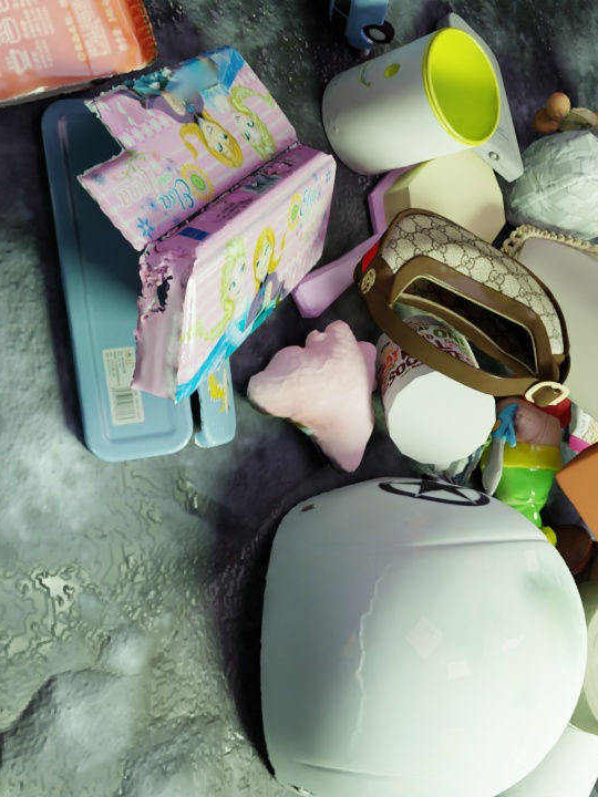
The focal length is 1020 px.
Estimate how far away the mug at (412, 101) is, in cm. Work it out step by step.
Edges: (323, 128), (498, 75)
Real size: about 13.4 cm
Size in pixels = sqrt((498 - 323)^2 + (128 - 75)^2) = 183 px
Depth = focal length * real size / size in pixels = 1020 * 13.4 / 183 = 74.7 cm
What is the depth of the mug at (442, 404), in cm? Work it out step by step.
Edges: (403, 310), (471, 458)
Real size: about 11.8 cm
Size in pixels = sqrt((471 - 403)^2 + (458 - 310)^2) = 163 px
Depth = focal length * real size / size in pixels = 1020 * 11.8 / 163 = 73.8 cm
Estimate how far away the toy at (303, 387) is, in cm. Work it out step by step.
Edges: (250, 377), (362, 459)
Real size: about 9.5 cm
Size in pixels = sqrt((362 - 250)^2 + (459 - 377)^2) = 139 px
Depth = focal length * real size / size in pixels = 1020 * 9.5 / 139 = 69.7 cm
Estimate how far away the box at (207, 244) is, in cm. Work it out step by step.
Edges: (189, 59), (189, 395)
Real size: about 19.3 cm
Size in pixels = 395 - 59 = 336 px
Depth = focal length * real size / size in pixels = 1020 * 19.3 / 336 = 58.6 cm
